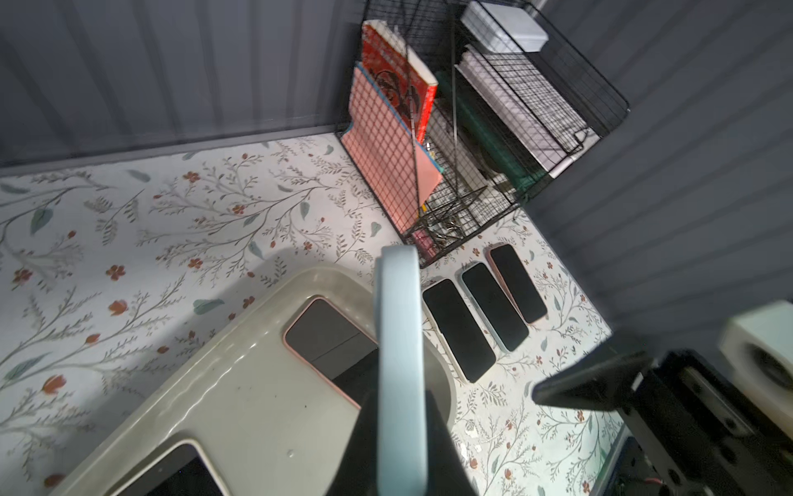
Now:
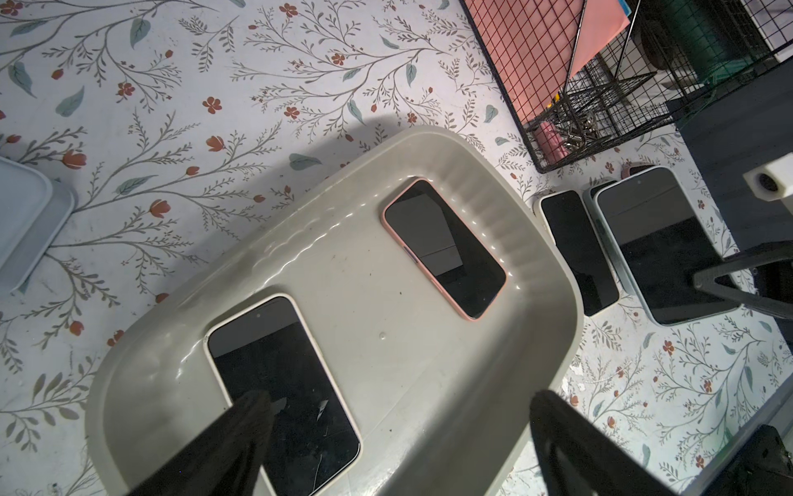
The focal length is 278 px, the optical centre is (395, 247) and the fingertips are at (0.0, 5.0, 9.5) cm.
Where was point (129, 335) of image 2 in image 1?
out of view
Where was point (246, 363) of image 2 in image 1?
out of view
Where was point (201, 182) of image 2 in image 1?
[102, 347]
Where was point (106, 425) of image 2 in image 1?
out of view
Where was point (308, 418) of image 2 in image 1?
out of view
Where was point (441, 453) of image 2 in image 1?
out of view
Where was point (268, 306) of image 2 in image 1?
[170, 456]
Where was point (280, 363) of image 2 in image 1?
out of view
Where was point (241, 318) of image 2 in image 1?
[141, 477]
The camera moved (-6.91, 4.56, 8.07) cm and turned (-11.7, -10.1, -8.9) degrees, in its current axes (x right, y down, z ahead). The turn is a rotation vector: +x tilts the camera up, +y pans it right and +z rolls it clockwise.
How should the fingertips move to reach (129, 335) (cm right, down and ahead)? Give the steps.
Same point in image 1: out of view, so can't triangulate
Depth ≈ 17.1 cm
Right of the camera ≈ -16.4 cm
Down from the camera ≈ 5.1 cm
From the fingertips = (right, down, depth) - fingertips = (-16.4, 5.1, 17.1) - (0.0, 5.0, 9.5) = (-16.4, 0.1, 7.6) cm
If I closed now, would that point be between the fingertips? no
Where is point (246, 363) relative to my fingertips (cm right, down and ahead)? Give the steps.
Same point in image 1: out of view, so can't triangulate
Depth ≈ 22.6 cm
Right of the camera ≈ -12.2 cm
Down from the camera ≈ 8.9 cm
From the fingertips = (right, down, depth) - fingertips = (-12.2, 8.9, 22.6) - (0.0, 5.0, 9.5) = (-12.2, 3.9, 13.1) cm
If I closed now, would that point be between the fingertips? no
